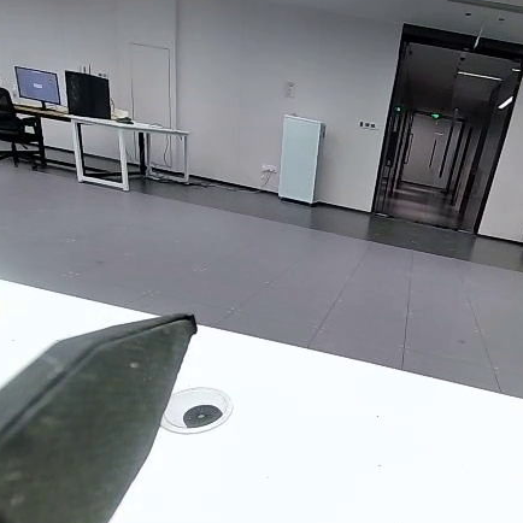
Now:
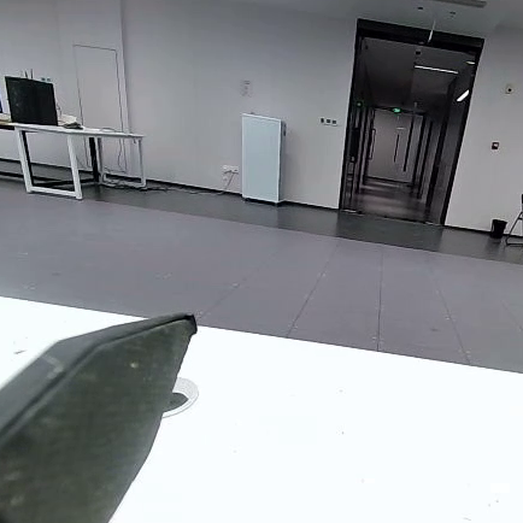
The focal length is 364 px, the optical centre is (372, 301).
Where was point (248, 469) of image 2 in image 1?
[277, 497]
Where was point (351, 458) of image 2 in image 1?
[383, 494]
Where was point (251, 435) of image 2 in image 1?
[281, 459]
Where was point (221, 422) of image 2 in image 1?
[251, 441]
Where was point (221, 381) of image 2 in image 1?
[253, 396]
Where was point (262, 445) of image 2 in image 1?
[291, 471]
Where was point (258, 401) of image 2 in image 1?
[289, 421]
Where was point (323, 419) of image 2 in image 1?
[355, 447]
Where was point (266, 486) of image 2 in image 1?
[295, 519]
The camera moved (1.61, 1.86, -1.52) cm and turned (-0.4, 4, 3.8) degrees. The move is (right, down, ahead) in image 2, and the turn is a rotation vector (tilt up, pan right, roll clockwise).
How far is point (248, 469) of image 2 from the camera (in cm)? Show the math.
In image 1: (277, 497)
Lens distortion: small
Without the rotation = (277, 497) rotated by (0.4, -4, -3.8) degrees = (263, 504)
Shift in y = 504 - 469 = 35 px
Pixels from centre = 504 - 301 = 203 px
Depth = (focal length * move down - pixels from centre * move ahead) / shift = (364 * 1.86 - 203 * (-1.52)) / 35 = (677.04 - (-308.56)) / 35 = 985.6 / 35 = 28.2 cm
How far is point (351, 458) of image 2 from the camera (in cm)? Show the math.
In image 1: (383, 494)
Lens distortion: small
Without the rotation = (383, 494) rotated by (0.4, -4, -3.8) degrees = (370, 490)
Shift in y = 490 - 458 = 32 px
Pixels from centre = 490 - 301 = 189 px
Depth = (focal length * move down - pixels from centre * move ahead) / shift = (364 * 1.86 - 189 * (-1.52)) / 32 = (677.04 - (-287.28)) / 32 = 964.32 / 32 = 30.1 cm
